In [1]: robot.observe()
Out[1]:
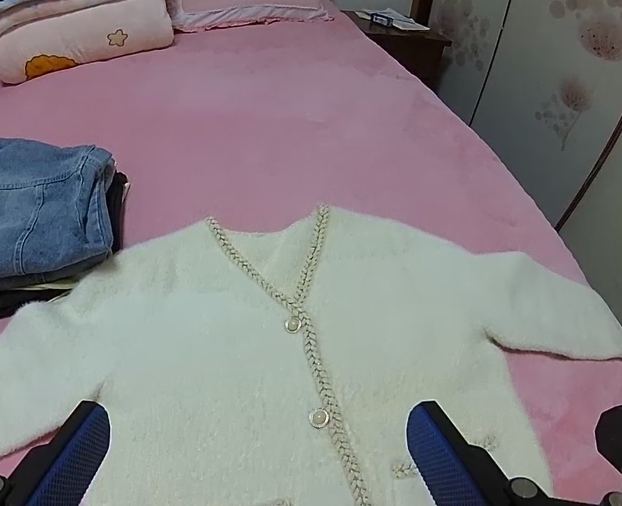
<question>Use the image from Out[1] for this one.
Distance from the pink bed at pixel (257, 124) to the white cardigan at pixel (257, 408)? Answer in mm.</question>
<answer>606</answer>
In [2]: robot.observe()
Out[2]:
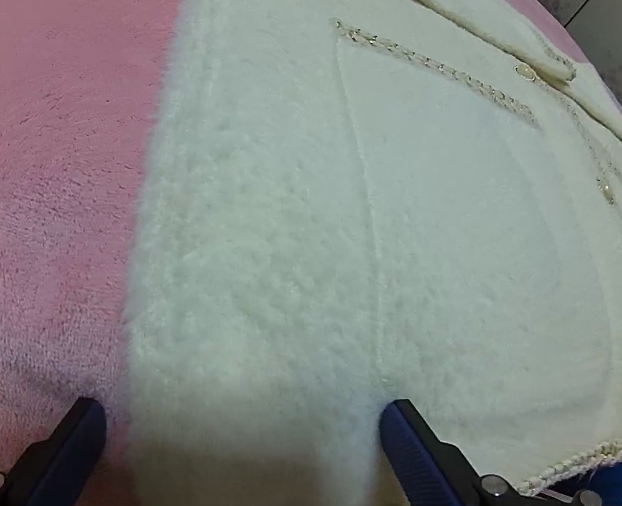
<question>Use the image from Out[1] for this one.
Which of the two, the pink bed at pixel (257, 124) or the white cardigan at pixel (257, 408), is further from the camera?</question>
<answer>pink bed</answer>
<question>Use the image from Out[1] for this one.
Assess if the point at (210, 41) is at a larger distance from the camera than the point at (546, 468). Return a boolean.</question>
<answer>True</answer>
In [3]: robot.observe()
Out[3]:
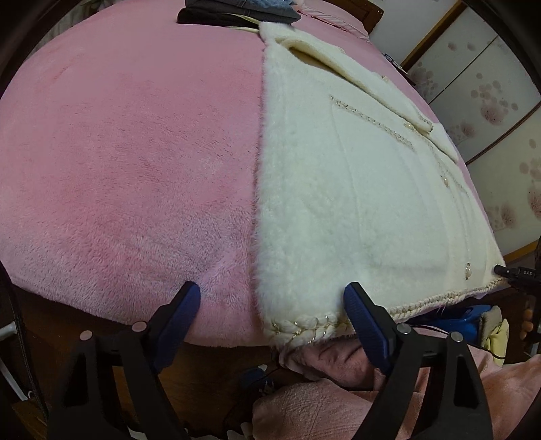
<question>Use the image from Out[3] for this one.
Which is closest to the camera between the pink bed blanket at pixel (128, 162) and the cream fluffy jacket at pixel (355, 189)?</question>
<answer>pink bed blanket</answer>
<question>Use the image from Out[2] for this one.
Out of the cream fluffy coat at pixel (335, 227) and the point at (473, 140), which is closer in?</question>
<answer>cream fluffy coat at pixel (335, 227)</answer>
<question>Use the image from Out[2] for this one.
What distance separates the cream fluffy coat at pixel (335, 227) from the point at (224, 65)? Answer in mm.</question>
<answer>90</answer>
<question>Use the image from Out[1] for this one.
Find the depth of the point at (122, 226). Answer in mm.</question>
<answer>567</answer>
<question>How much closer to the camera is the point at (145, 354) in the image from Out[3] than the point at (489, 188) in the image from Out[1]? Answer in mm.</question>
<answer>695</answer>
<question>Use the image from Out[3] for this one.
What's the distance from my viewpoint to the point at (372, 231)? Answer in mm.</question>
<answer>152</answer>
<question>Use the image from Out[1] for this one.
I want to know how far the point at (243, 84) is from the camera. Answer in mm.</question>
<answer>931</answer>
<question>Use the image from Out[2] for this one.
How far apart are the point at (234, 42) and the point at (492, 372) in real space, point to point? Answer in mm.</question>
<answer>186</answer>
